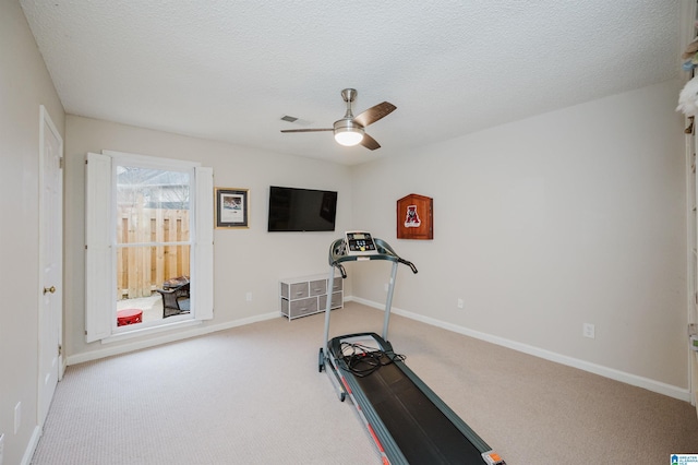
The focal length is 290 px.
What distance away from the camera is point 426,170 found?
14.1ft

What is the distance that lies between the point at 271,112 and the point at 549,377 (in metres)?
3.73

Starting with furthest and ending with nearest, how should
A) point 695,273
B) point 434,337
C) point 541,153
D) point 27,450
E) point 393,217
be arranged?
1. point 393,217
2. point 434,337
3. point 541,153
4. point 695,273
5. point 27,450

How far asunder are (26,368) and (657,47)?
177 inches

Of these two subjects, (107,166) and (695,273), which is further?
(107,166)

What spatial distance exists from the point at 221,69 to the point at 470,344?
3.76m

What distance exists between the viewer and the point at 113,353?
329 cm

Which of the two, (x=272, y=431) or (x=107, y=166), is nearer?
(x=272, y=431)

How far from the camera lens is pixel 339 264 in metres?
2.95

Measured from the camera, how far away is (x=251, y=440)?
77.2 inches

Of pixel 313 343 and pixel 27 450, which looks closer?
pixel 27 450

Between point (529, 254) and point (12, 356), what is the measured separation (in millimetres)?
4133

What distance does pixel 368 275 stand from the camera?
5289mm

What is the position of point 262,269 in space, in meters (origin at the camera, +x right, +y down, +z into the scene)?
(-1.33, 0.56, 4.50)

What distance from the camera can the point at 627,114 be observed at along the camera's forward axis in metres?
2.62

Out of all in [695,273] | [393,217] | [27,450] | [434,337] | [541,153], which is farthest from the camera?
[393,217]

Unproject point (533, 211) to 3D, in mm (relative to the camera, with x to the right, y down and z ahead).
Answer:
(2018, -232, 3211)

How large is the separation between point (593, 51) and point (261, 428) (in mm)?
3499

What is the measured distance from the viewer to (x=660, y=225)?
2.50 m

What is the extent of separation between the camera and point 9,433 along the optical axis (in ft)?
4.83

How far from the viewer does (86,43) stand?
192 cm

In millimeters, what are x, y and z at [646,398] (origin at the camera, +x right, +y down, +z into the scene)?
(2411, 1349, 2387)

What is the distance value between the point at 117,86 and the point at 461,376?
400cm
